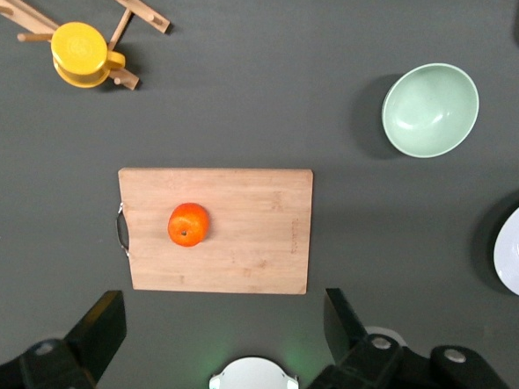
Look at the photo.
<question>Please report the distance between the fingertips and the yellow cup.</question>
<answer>412 mm</answer>
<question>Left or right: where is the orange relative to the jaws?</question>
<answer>left</answer>
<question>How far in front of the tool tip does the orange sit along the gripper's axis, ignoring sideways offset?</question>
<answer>381 mm</answer>
